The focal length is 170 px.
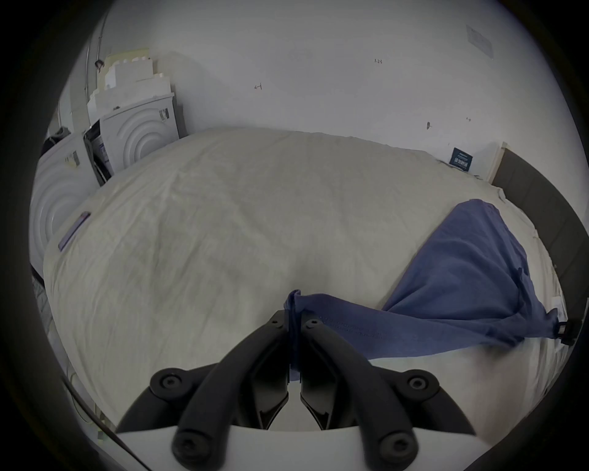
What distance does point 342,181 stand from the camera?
0.36 metres

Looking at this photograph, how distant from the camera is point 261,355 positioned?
62mm

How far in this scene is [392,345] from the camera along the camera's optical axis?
0.13m

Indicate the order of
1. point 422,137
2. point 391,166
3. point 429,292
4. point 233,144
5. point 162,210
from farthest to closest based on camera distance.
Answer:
point 422,137
point 233,144
point 391,166
point 162,210
point 429,292

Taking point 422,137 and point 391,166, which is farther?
point 422,137

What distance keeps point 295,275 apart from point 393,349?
134mm

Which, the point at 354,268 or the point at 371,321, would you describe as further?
the point at 354,268

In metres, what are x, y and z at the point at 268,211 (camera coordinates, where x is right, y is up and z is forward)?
(-0.043, 0.041, 0.278)

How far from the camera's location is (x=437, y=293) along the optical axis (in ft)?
0.54

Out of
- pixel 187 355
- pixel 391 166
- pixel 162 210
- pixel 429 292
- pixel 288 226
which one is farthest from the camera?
pixel 391 166

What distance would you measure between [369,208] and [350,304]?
203 millimetres

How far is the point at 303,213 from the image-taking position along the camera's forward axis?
275mm

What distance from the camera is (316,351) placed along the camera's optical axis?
6.8cm

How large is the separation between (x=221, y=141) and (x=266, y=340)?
2.538 ft

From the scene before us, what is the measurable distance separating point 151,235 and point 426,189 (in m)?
0.64

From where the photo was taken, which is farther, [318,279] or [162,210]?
[162,210]

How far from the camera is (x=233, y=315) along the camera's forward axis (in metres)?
0.16

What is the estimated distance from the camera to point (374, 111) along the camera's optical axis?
0.71 meters

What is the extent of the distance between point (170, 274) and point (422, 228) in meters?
0.41

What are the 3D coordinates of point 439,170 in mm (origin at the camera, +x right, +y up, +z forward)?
(625, 286, 543)

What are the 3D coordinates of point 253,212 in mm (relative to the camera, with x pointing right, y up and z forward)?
(-67, 39, 276)

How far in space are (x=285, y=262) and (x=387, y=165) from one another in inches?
19.16

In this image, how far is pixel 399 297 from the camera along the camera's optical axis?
170 millimetres
